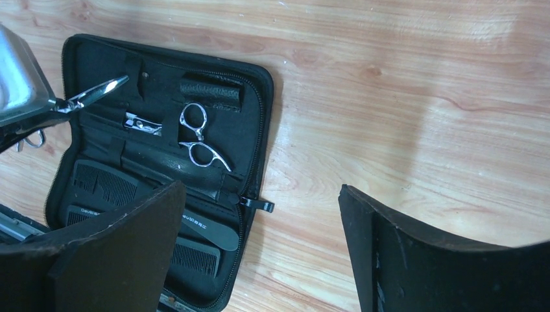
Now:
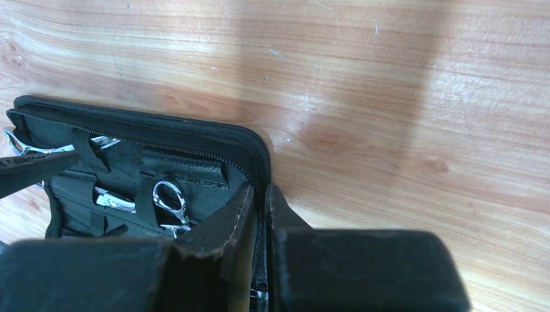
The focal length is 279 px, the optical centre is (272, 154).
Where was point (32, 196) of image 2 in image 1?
[51, 140]
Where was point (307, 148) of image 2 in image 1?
[297, 67]
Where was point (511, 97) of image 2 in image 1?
[410, 25]
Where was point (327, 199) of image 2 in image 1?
[308, 104]
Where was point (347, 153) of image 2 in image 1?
[322, 68]
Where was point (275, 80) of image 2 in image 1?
[280, 21]
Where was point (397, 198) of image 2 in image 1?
[352, 98]
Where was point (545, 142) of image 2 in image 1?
[428, 51]
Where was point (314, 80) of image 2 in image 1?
[305, 20]
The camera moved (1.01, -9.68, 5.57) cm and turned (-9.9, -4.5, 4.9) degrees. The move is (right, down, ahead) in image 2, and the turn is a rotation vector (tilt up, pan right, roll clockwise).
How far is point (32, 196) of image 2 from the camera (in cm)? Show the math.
Same point in image 1: (51, 140)
Lens distortion: small
With the camera's turn undone = (51, 140) rotated by (9.9, 4.5, -4.9) degrees = (79, 111)
Shift in y = 111 − 196 = -85 px
Pixels from centre = 111 − 154 = -43 px
Depth = (focal length × move down − pixels from centre × move ahead) ÷ shift = (279 × (-9.68) − (-43) × 5.57) ÷ (-85) = (-2700.72 − (-239.51)) ÷ (-85) = -2461.21 ÷ (-85) = 29.0 cm
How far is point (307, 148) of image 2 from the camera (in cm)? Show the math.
Same point in image 1: (297, 67)
Lens distortion: small
With the camera's turn undone = (297, 67) rotated by (9.9, 4.5, -4.9) degrees = (312, 6)
Shift in y = 6 − 148 = -142 px
Pixels from centre = 6 − 154 = -148 px
Depth = (focal length × move down − pixels from centre × move ahead) ÷ shift = (279 × (-9.68) − (-148) × 5.57) ÷ (-142) = (-2700.72 − (-824.36)) ÷ (-142) = -1876.36 ÷ (-142) = 13.2 cm
